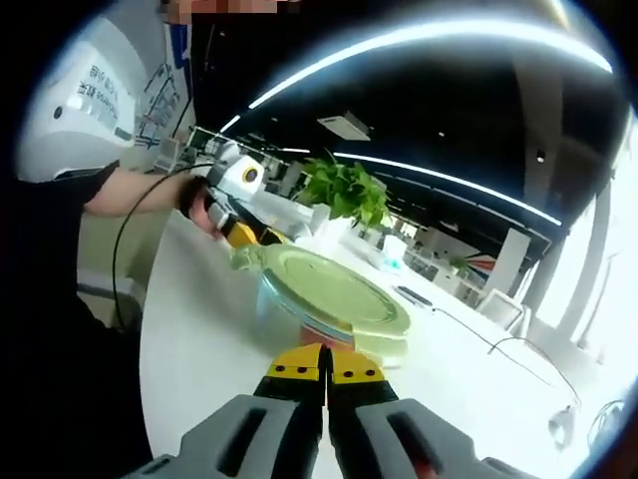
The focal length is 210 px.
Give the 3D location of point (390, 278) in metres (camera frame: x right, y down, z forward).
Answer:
(0.209, 0.114, 0.707)

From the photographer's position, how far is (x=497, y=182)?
9.084ft

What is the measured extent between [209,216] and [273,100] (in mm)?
5000

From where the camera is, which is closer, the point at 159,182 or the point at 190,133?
the point at 159,182

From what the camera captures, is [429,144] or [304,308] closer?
[304,308]

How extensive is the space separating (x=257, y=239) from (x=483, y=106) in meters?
2.806

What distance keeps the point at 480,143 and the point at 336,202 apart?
3.004 meters

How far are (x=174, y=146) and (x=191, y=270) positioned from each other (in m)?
3.461

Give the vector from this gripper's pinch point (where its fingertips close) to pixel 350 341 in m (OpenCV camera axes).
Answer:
(0.004, 0.014, 0.015)

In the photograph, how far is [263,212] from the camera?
811mm

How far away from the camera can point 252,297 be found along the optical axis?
0.248 m

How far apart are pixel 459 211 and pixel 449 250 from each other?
103.6 cm

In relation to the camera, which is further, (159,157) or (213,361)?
(159,157)

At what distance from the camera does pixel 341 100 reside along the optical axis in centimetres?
309.7

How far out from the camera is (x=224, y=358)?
14.0cm

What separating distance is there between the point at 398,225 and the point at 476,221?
204.1 centimetres

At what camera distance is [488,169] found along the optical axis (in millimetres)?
2653

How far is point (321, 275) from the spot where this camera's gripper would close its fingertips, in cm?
10.4

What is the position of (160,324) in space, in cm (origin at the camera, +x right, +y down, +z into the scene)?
(-14.3, 6.7, 12.7)

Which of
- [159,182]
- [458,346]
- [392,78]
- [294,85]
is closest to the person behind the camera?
[159,182]

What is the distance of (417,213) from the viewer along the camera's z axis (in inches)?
195.47

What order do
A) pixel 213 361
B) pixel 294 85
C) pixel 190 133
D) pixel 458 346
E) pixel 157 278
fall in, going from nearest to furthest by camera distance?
pixel 213 361 → pixel 157 278 → pixel 458 346 → pixel 294 85 → pixel 190 133

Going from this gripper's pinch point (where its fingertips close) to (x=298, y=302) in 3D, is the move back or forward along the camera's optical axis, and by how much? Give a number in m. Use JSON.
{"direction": "forward", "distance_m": 0.025}

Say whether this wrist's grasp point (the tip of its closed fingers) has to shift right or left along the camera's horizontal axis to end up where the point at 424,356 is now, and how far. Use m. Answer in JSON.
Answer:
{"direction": "right", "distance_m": 0.138}

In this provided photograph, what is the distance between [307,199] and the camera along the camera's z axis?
727 millimetres

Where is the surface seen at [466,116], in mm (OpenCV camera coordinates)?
(1781, -1697, 1946)

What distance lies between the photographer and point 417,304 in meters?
0.535
